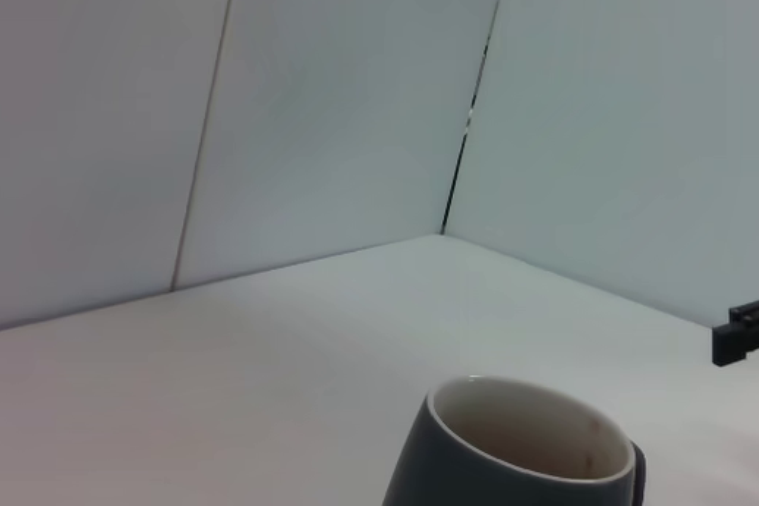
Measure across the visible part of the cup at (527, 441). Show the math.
Real size ≈ 8.3 cm
Edges: (406, 441), (630, 441)
Size in pixels = 630 - 406 = 224 px
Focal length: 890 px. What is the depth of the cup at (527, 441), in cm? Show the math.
Distance = focal length × real size / size in pixels = 890 × 8.3 / 224 = 33.0 cm
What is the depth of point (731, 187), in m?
0.88
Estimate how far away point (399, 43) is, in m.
0.79
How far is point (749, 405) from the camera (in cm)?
67.2
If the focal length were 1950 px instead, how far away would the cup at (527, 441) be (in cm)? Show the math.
Distance = focal length × real size / size in pixels = 1950 × 8.3 / 224 = 72.3 cm
